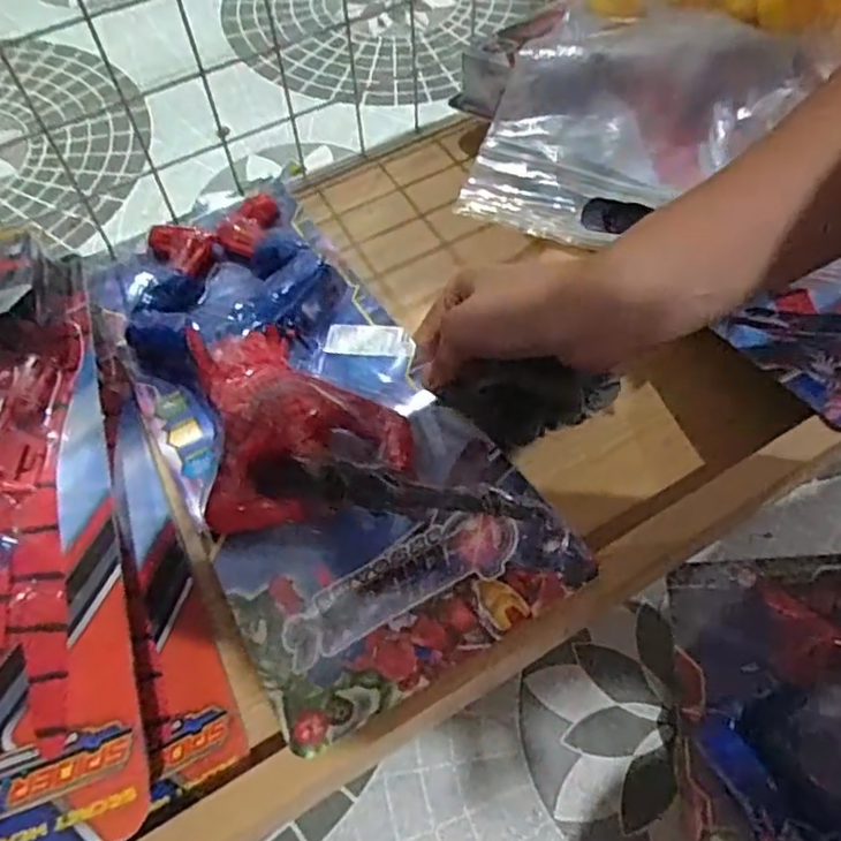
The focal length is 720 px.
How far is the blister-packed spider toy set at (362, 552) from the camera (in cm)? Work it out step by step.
Endpoints: (157, 227), (439, 675)
True span: about 28.3 cm
Apparent span = sqrt((439 - 157)^2 + (675 - 227)^2) = 529 px
Distance = focal length * true span / apparent span = 720 * 28.3 / 529 = 38.5 cm
